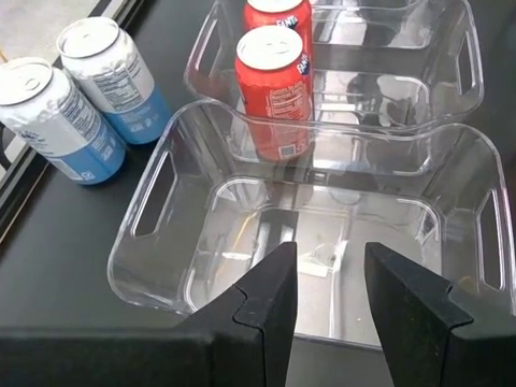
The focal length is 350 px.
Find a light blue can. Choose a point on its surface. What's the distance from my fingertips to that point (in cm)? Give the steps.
Where the fingertips would meet: pixel (337, 258), depth ≈ 11.0 cm
Light blue can: pixel (102, 59), depth ≈ 30.3 cm
Ahead = object depth - fingertip depth = 30.3 - 11.0 = 19.3 cm
Right of the fingertips ≈ -18.8 cm
Down from the fingertips ≈ -14.0 cm
Total distance = √(ahead² + right² + down²) = √(19.3² + (-18.8)² + (-14.0)²) = 30.4 cm
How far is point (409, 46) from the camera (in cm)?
46.3
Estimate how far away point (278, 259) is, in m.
0.089
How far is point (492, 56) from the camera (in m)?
0.452
